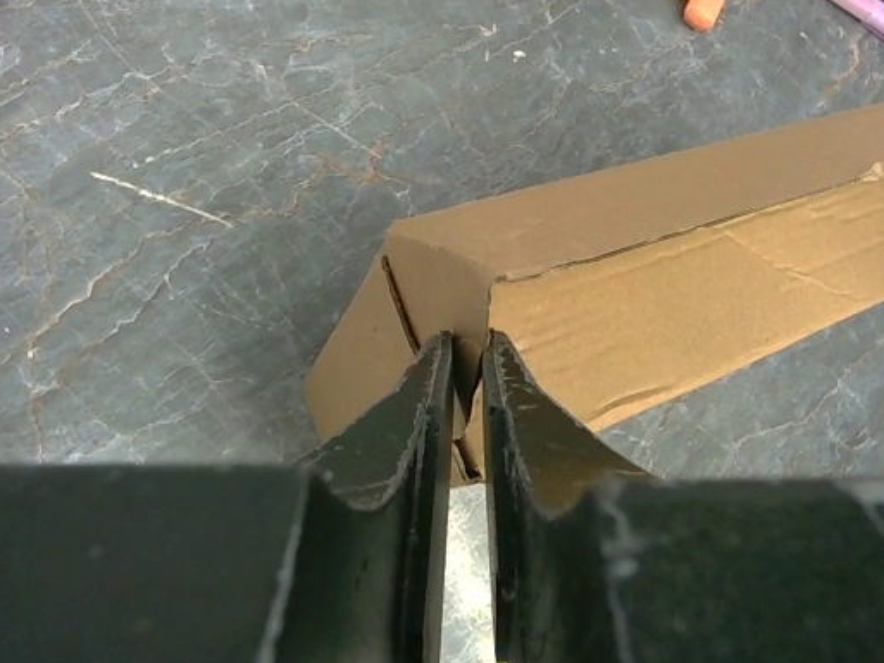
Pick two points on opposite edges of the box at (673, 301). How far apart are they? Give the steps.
Actual size ≈ 6.9 cm
Endpoints: (639, 163), (694, 387)
Size in pixels = √((694 − 639)² + (387 − 163)²) = 231 px
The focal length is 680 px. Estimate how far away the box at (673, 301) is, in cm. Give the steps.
Distance from the camera = focal length × actual size ÷ size in pixels = 680 × 6.9 ÷ 231 = 20.3 cm
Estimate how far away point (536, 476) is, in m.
0.074
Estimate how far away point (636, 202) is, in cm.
18.3
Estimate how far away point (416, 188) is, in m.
0.378
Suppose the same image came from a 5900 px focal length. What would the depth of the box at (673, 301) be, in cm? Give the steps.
Distance from the camera = focal length × actual size ÷ size in pixels = 5900 × 6.9 ÷ 231 = 176.2 cm
